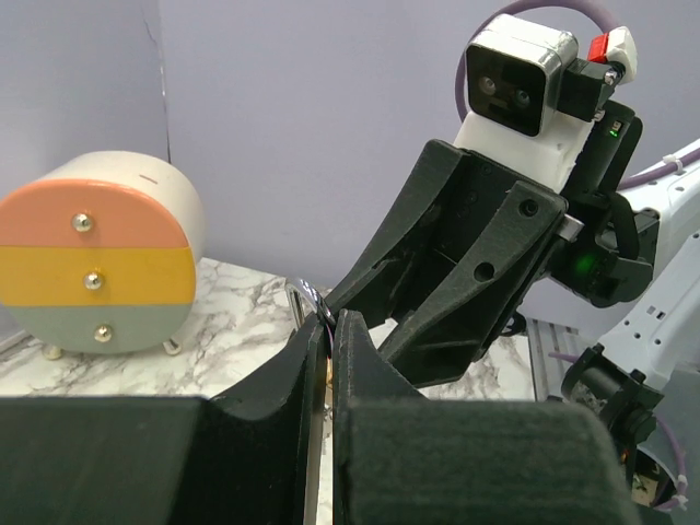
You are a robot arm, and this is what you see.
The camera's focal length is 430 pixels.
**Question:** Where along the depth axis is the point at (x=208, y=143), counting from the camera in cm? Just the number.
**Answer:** 82.9

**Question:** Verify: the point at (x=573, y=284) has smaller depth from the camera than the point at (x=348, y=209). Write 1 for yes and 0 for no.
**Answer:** 1

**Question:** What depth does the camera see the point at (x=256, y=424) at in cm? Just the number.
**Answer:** 4.2

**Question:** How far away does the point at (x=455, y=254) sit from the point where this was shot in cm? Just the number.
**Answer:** 21.6

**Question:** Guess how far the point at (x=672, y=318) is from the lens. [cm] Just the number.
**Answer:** 42.0

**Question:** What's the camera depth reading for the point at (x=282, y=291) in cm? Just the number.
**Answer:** 79.8

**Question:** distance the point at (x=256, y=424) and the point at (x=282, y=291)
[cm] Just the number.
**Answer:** 76.6

